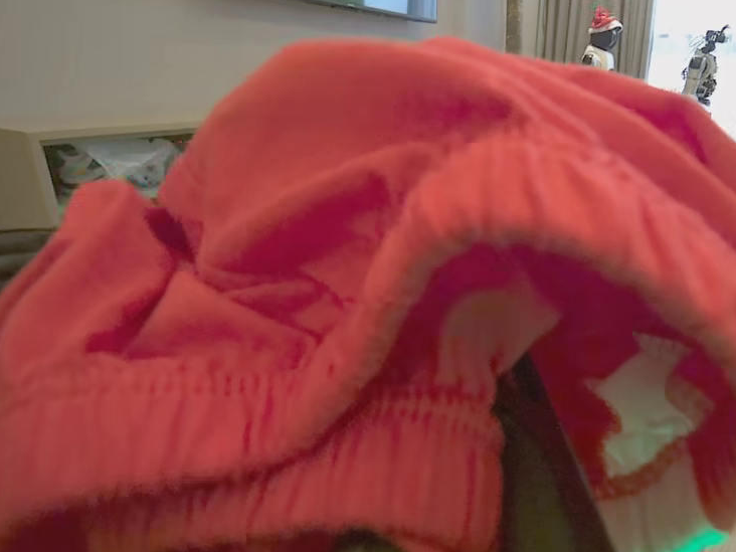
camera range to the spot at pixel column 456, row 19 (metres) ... 2.6
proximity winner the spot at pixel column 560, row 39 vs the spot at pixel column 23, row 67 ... spot at pixel column 23, row 67
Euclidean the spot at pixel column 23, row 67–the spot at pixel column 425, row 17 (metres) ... 1.7
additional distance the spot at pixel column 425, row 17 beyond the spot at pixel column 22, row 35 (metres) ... 1.0
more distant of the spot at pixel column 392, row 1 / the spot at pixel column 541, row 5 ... spot at pixel column 541, row 5
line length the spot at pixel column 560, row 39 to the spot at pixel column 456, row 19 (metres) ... 1.0
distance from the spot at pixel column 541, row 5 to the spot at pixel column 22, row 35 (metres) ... 3.0
